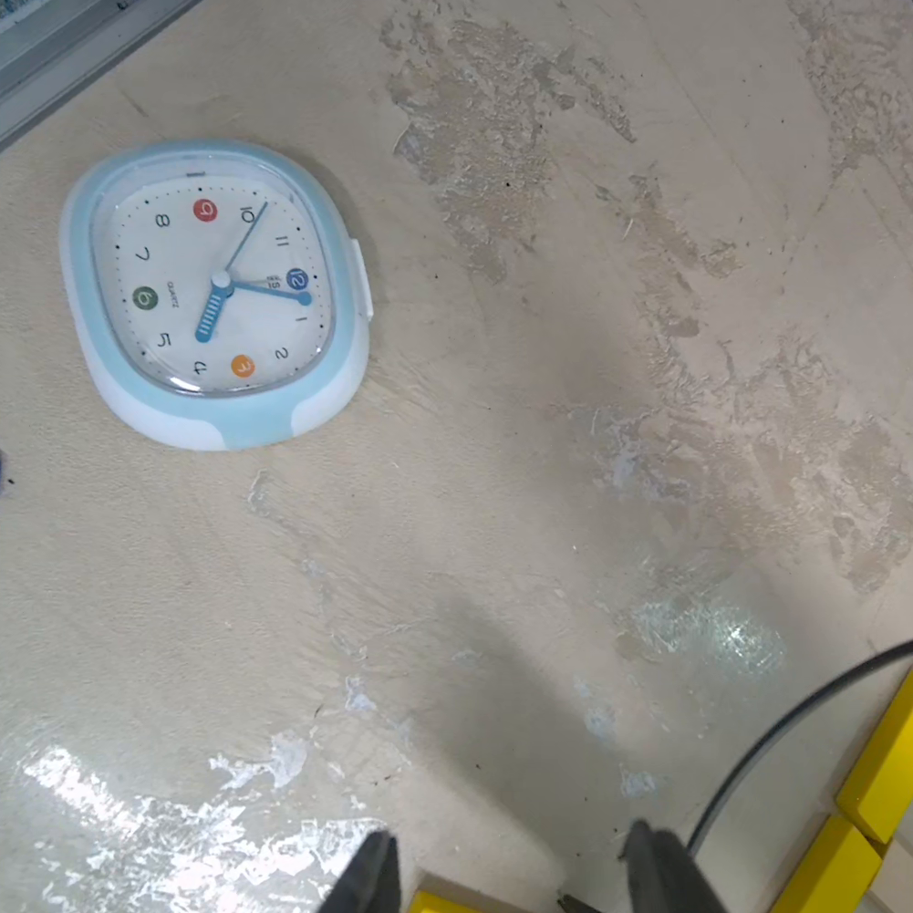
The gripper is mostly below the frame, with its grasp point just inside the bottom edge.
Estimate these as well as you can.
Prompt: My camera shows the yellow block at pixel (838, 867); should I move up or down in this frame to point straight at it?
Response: down

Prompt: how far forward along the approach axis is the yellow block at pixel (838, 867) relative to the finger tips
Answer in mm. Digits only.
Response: 149

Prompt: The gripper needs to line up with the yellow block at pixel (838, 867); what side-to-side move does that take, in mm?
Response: right 162

